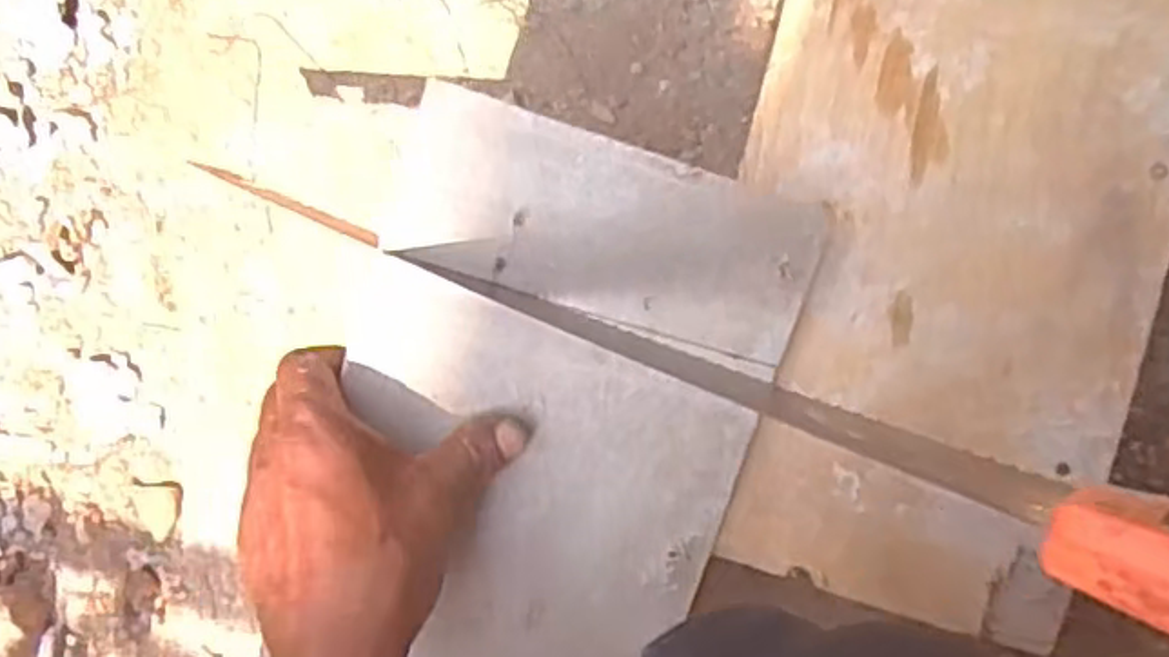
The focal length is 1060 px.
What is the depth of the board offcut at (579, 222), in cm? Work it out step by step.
Edges: (400, 162), (804, 296)
True size ≈ 17.4 cm
Size in pixels = sqrt((804 - 400)^2 + (296 - 162)^2) = 426 px
Distance from the camera = focal length * true size / size in pixels = 1060 * 17.4 / 426 = 43.3 cm
